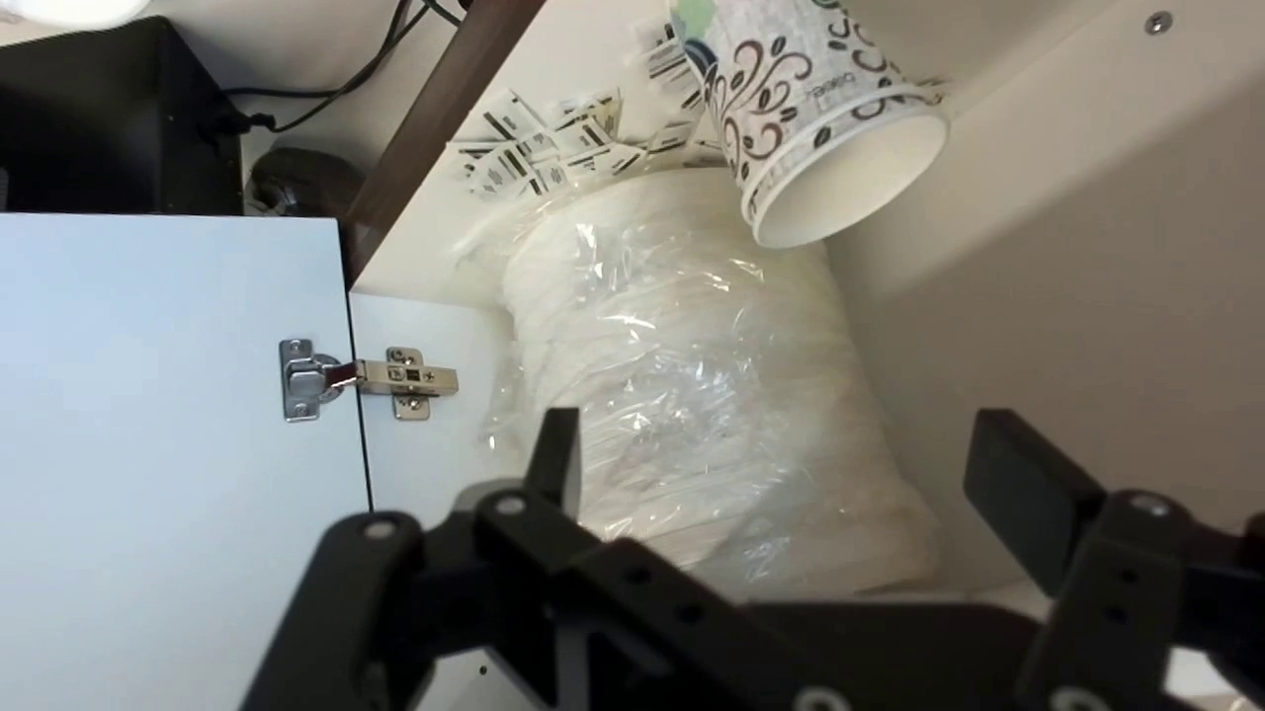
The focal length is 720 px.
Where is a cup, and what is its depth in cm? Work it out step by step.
Location: (832, 131)
Edges: (716, 130), (894, 64)
Apparent size = sqrt((894 - 716)**2 + (130 - 64)**2) = 190 px
Physical size ~ 7.1 cm
Distance from the camera = focal length * physical size / apparent size = 720 * 7.1 / 190 = 26.9 cm
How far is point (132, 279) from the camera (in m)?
0.44
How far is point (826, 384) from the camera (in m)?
0.40
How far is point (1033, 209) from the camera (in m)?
0.46
